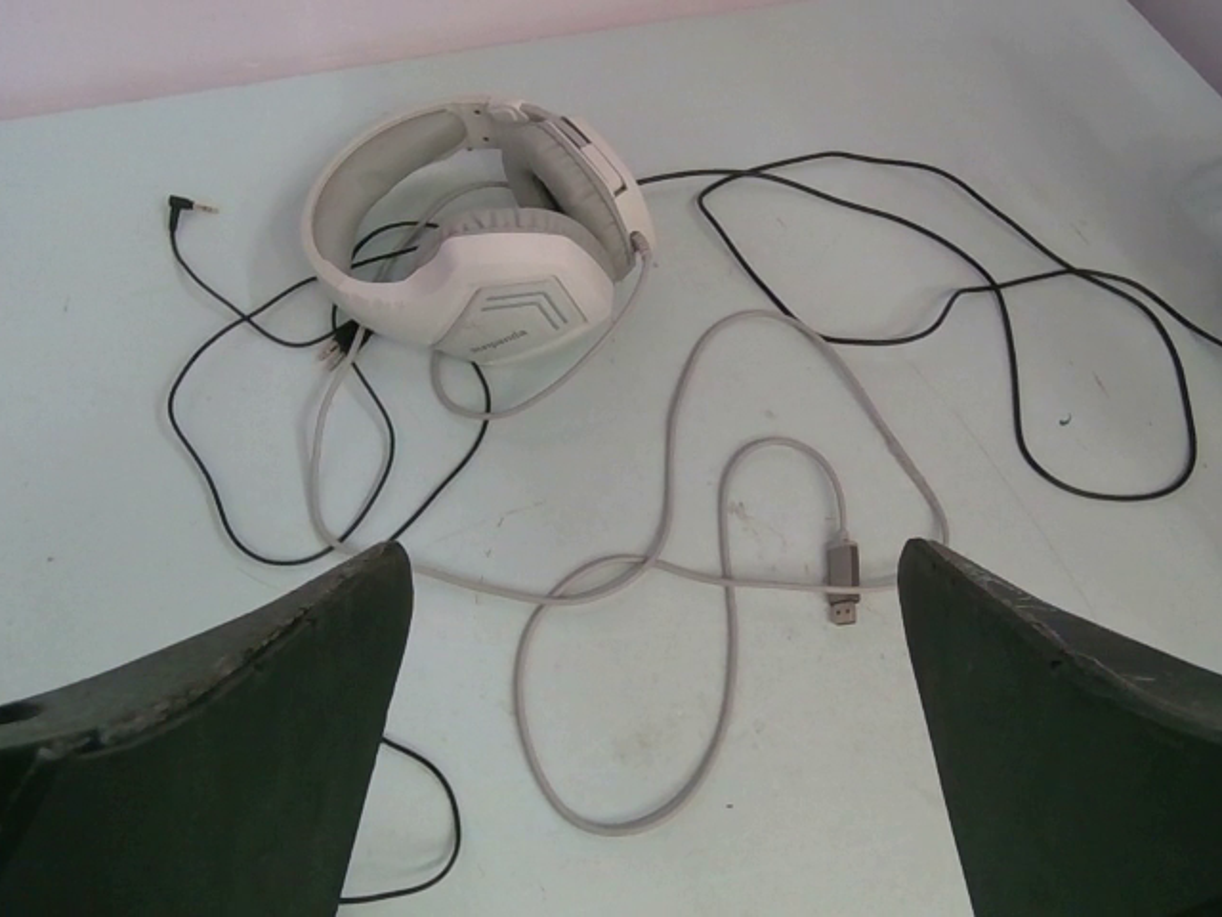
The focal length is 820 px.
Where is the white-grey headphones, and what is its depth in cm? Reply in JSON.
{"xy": [503, 295], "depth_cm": 43.9}
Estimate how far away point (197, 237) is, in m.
0.527
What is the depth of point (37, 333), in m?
0.481
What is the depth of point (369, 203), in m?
0.529
